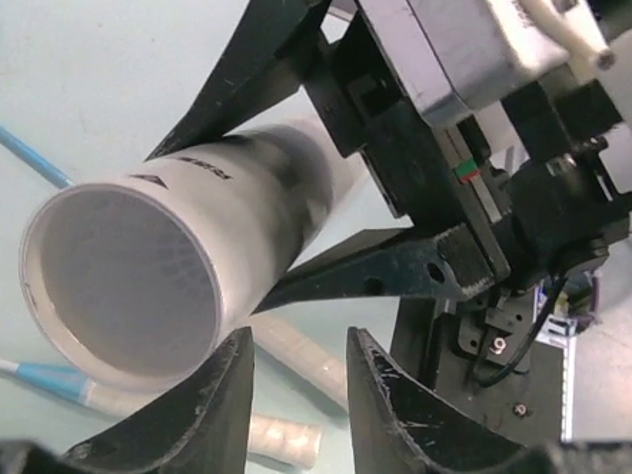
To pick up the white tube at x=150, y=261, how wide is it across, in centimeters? 5.8 cm or so.
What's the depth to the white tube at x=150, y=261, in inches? I'd say 7.2 in.
